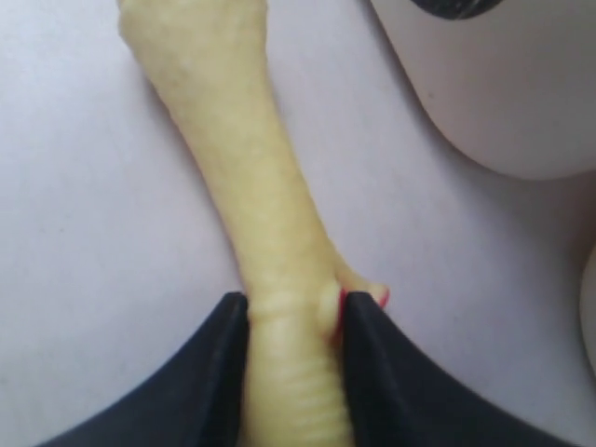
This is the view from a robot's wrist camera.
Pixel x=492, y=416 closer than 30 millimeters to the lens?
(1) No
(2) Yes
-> 1
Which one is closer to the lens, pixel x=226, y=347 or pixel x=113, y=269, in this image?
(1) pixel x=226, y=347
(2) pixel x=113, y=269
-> 1
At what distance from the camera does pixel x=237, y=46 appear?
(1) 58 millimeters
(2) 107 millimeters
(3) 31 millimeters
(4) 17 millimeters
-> 2
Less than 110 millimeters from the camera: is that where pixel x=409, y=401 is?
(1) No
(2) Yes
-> 2
